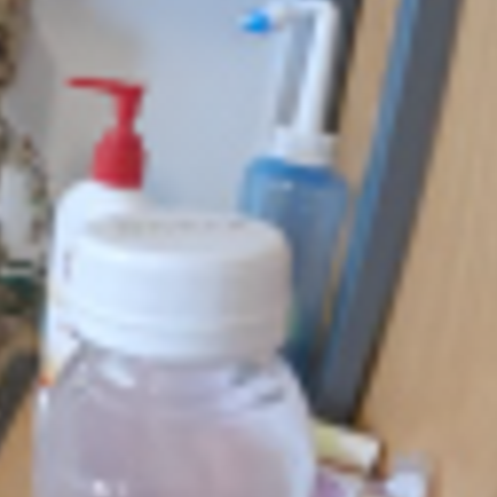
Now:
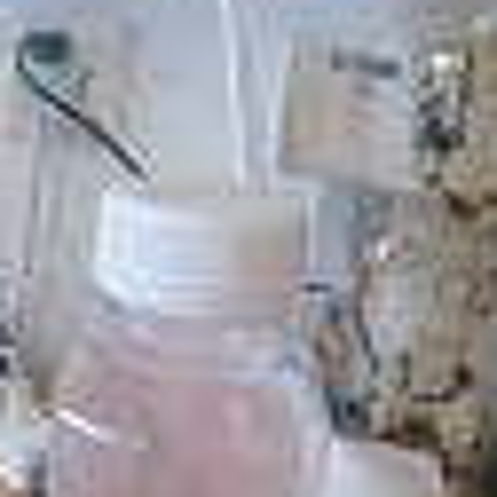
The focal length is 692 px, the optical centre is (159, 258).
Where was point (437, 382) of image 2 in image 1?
out of view
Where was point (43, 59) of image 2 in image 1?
out of view
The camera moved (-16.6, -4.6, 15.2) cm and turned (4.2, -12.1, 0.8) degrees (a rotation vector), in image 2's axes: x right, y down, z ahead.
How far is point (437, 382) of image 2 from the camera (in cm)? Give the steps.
In image 1: out of view, so can't triangulate
Estimated depth ≈ 30.6 cm
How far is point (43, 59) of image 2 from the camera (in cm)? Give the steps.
In image 1: out of view, so can't triangulate
Estimated depth ≈ 40.8 cm
